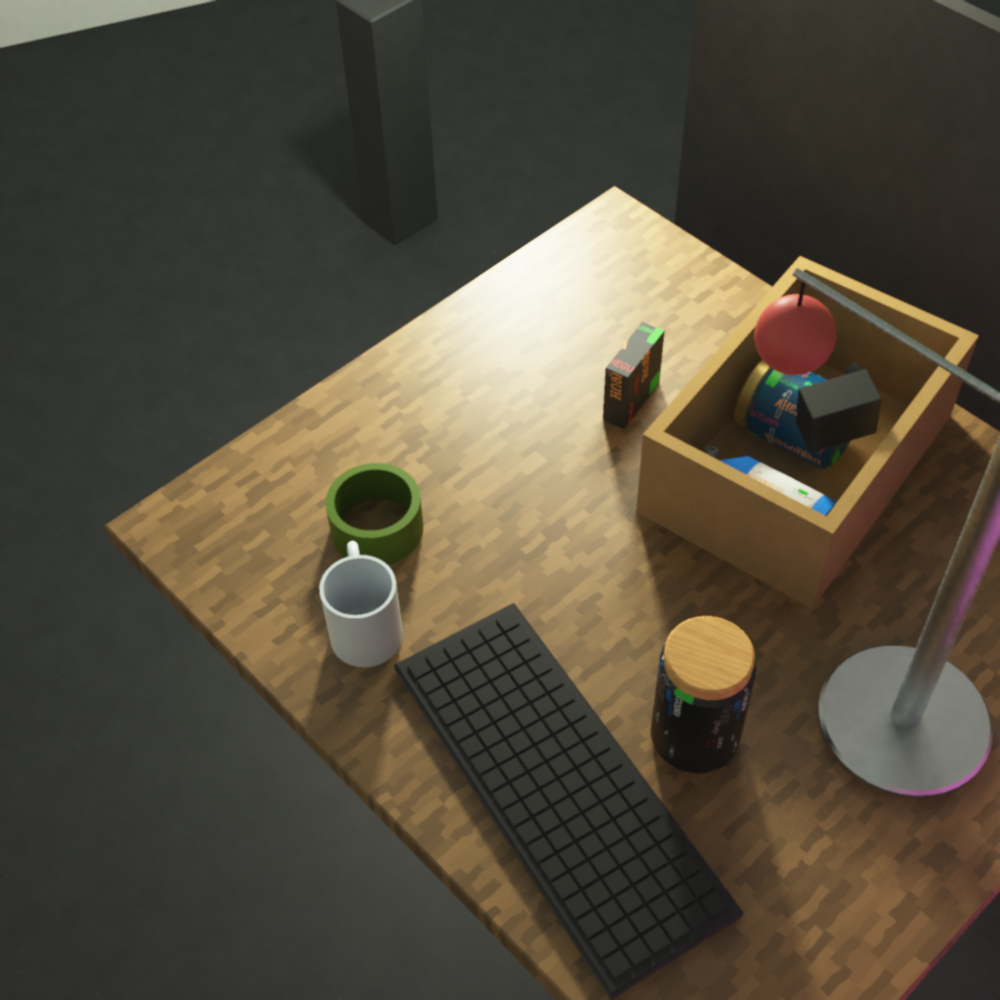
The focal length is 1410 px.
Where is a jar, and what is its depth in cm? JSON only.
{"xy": [702, 694], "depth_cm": 113.7}
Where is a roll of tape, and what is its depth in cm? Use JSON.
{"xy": [373, 488], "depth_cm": 142.5}
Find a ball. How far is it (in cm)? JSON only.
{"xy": [795, 335], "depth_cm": 98.7}
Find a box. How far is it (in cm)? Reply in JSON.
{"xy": [633, 375], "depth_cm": 143.7}
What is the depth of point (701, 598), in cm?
135.6
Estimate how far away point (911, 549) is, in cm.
138.6
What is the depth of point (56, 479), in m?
2.496
